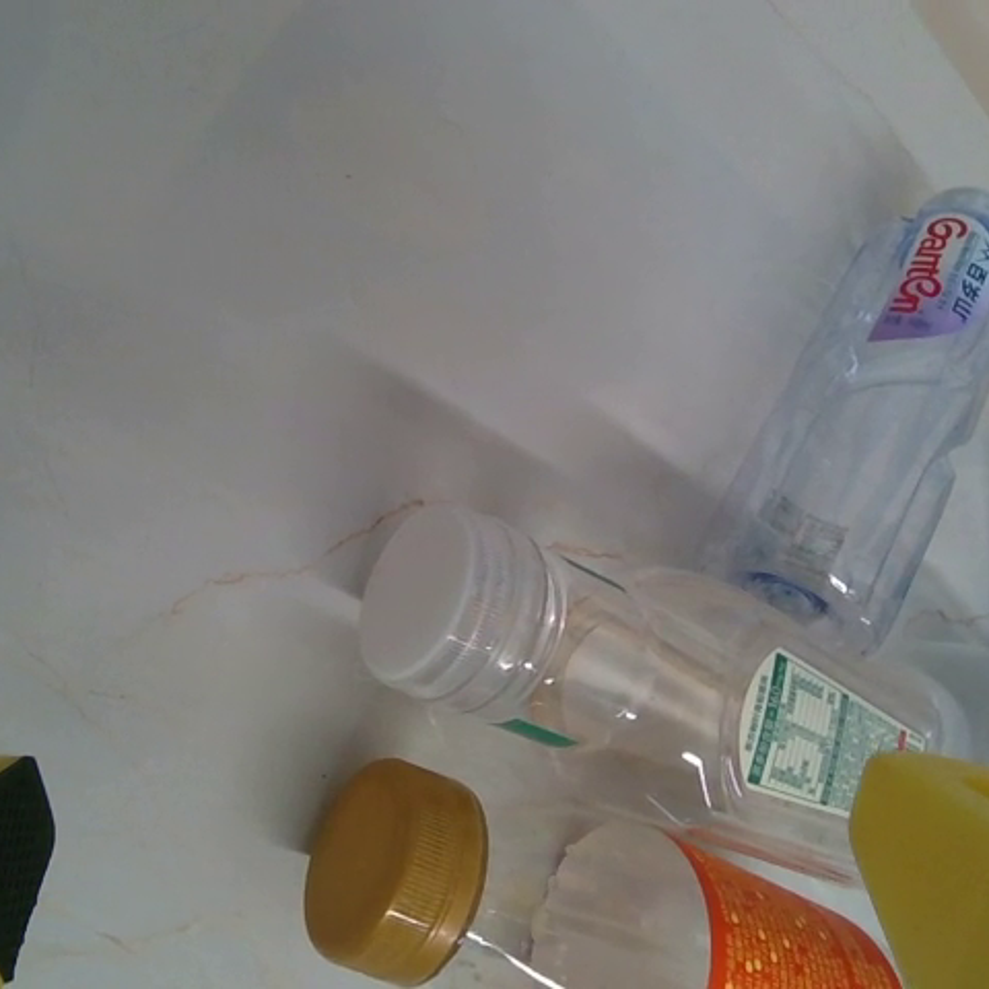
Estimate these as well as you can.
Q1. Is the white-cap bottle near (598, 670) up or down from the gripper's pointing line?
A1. down

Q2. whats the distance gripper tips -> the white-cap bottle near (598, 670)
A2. 81 mm

